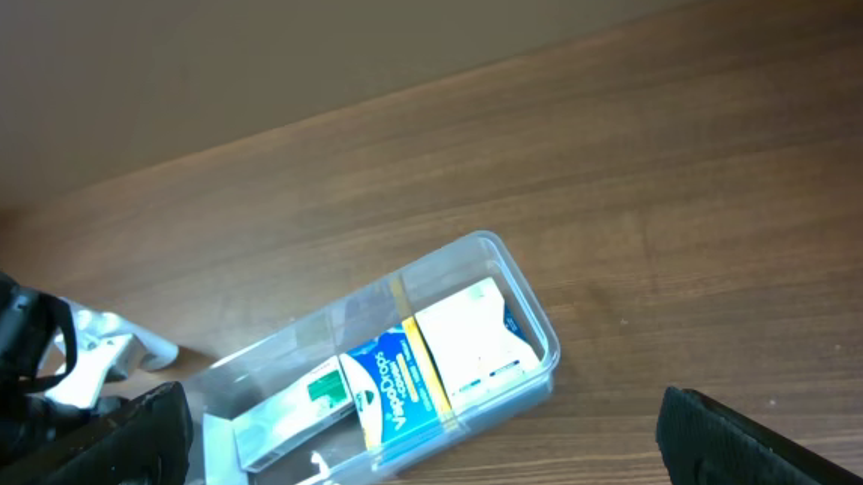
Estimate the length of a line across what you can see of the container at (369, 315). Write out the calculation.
True size ≈ 15.5 cm
Edge pixels: (316, 312), (396, 472)
Size in pixels = √((396 − 316)² + (472 − 312)²) = 179 px
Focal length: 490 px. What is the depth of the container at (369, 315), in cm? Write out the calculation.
Depth = focal length × true size ÷ size in pixels = 490 × 15.5 ÷ 179 = 42.4 cm
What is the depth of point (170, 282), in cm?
64.4
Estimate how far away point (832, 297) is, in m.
0.391
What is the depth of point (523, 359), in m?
0.395
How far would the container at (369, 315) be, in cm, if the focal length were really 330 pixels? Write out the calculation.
Depth = focal length × true size ÷ size in pixels = 330 × 15.5 ÷ 179 = 28.6 cm
